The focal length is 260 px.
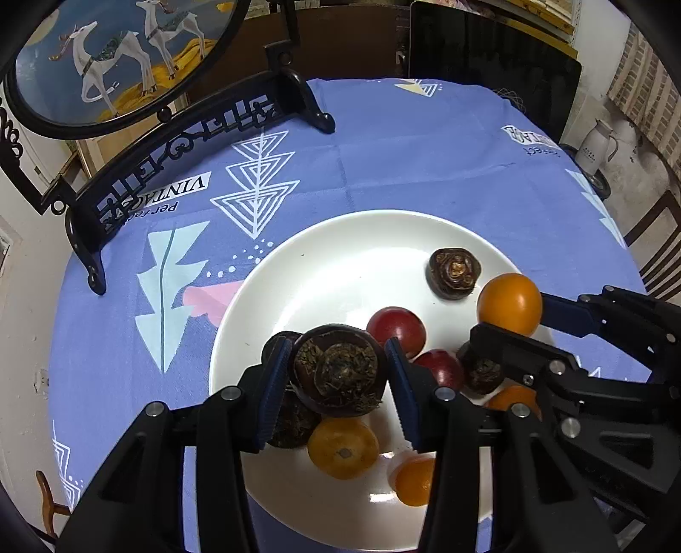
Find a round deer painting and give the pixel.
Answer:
(127, 64)

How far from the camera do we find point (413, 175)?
0.896 feet

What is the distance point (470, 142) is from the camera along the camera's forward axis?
300 mm

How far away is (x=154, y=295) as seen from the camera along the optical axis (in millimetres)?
219

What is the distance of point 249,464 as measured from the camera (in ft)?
0.433

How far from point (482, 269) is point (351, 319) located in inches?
4.60

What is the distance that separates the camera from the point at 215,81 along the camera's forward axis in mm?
689

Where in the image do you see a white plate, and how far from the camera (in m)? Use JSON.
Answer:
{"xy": [323, 258], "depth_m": 0.207}

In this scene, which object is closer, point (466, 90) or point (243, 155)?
point (243, 155)

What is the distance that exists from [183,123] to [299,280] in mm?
253

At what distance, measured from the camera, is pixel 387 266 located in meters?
0.211

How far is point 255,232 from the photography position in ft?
0.810

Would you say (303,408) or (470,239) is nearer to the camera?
(303,408)

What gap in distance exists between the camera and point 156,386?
0.590 ft

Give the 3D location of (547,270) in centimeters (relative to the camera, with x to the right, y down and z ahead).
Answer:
(22.2, -1.0, 21.0)

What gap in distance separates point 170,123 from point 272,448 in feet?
1.149

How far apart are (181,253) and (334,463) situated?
239 mm

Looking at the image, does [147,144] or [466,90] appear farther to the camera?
[466,90]

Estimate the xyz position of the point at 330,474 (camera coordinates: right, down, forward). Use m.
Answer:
(-0.004, 0.119, 0.127)

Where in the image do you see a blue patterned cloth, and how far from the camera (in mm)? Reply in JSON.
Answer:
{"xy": [403, 161], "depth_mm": 285}

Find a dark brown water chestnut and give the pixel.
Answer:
(338,370)

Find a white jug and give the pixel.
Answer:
(597, 144)
